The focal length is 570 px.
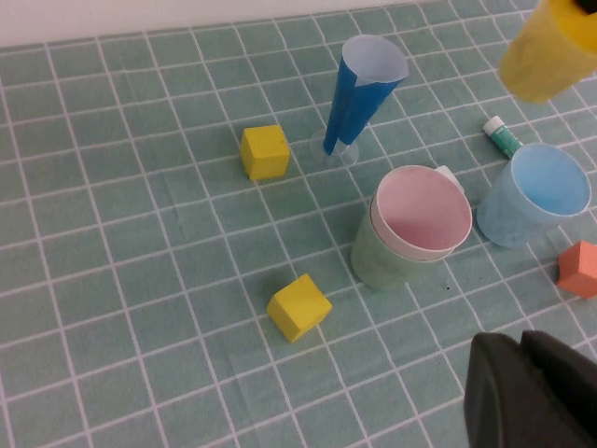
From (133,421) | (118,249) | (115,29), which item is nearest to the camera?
(133,421)

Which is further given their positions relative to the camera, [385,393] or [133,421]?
[385,393]

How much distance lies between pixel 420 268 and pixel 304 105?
0.257 metres

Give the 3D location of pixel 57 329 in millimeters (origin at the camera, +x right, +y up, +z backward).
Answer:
(-191, -78, -450)

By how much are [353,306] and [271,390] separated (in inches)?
4.24

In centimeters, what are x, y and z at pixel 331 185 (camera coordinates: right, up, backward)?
(3.2, 4.6, -58.0)

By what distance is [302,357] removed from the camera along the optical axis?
48.2cm

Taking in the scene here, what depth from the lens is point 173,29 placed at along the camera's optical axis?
0.641 m

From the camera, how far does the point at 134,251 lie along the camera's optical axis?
497mm

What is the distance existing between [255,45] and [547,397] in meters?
0.624

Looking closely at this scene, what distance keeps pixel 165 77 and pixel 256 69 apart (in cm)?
10.1

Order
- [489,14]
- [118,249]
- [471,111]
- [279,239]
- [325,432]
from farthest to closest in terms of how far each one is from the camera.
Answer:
[489,14], [471,111], [279,239], [118,249], [325,432]

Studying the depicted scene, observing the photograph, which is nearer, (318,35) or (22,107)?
(22,107)

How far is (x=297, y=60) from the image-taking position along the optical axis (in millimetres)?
661

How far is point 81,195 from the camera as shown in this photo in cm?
51.3

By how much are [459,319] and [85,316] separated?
33.1cm

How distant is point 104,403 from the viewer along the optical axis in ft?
1.412

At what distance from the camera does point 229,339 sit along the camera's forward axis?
476 millimetres

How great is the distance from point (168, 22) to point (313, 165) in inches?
9.21

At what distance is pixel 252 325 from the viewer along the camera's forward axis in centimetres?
48.6

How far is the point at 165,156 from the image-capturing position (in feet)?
1.818

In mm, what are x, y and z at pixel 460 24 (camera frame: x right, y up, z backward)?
(213, 273, -762)

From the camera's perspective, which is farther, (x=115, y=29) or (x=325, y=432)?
(x=115, y=29)
